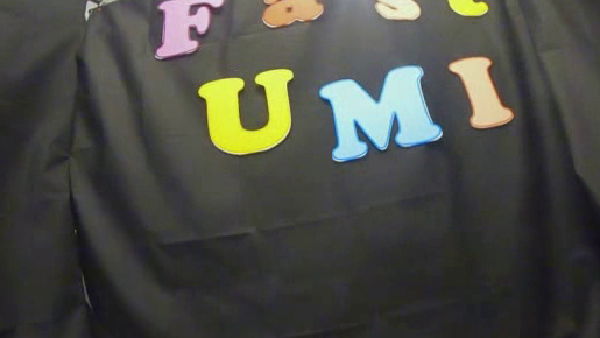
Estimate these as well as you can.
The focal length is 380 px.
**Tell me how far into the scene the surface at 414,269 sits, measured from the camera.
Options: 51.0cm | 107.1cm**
107.1cm

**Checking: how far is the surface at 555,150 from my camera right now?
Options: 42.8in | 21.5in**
42.8in

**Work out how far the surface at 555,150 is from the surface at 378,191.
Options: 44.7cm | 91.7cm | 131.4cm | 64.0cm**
64.0cm

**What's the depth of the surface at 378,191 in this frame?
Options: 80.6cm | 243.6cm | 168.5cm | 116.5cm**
116.5cm

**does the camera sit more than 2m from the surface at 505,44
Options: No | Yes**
No

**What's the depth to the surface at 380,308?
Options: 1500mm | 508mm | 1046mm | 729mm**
1046mm

